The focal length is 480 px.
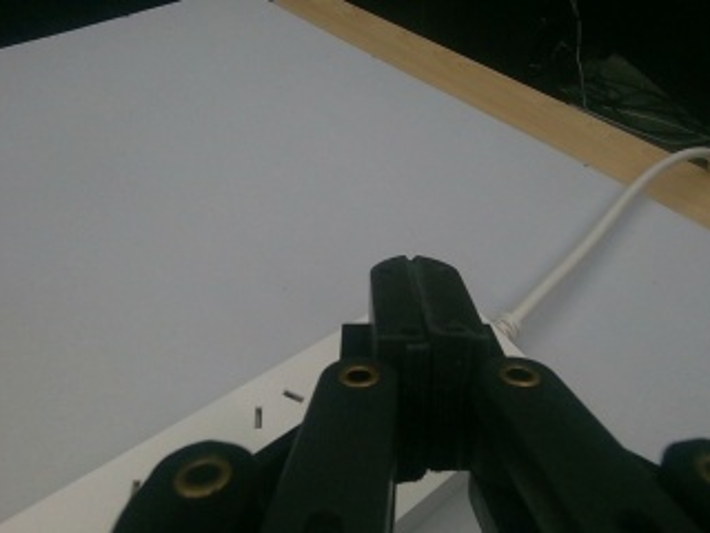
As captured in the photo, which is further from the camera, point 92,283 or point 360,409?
point 92,283

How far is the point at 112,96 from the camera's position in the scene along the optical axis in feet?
1.14

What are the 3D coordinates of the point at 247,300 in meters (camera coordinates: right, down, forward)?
(-0.052, 0.017, 0.233)

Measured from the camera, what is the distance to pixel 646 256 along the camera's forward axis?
0.863 feet

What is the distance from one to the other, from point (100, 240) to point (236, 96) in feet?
0.52

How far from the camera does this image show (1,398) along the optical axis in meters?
0.20

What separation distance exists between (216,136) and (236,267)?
11.9 cm

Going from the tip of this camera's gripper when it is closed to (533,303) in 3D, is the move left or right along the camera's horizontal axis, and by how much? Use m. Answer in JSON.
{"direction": "right", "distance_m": 0.072}

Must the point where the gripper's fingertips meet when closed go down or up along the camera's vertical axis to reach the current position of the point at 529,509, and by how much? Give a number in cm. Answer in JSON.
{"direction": "down", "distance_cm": 2.2}

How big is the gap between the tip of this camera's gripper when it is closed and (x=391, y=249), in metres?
0.15

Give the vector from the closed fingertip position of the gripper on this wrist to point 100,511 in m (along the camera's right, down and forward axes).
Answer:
(-0.084, 0.066, 0.029)

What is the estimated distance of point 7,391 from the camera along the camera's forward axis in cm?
19.7

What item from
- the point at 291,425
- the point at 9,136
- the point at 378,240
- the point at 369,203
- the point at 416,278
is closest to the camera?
the point at 416,278

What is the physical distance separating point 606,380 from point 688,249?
0.366 ft

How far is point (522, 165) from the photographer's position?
1.026 ft

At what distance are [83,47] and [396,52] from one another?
263 mm

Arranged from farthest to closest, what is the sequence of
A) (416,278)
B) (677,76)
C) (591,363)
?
1. (677,76)
2. (591,363)
3. (416,278)

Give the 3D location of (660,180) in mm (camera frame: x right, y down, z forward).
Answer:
(208, -58, 324)

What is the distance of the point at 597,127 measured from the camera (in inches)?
14.34

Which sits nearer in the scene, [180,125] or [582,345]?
[582,345]

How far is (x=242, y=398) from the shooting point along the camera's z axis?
0.547 ft

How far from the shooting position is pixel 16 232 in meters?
0.26

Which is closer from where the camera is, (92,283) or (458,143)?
(92,283)

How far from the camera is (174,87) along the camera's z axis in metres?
0.36

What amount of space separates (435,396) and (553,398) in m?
0.02

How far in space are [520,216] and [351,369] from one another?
0.23 m

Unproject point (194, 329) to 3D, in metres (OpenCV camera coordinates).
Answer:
(-0.074, 0.029, 0.221)
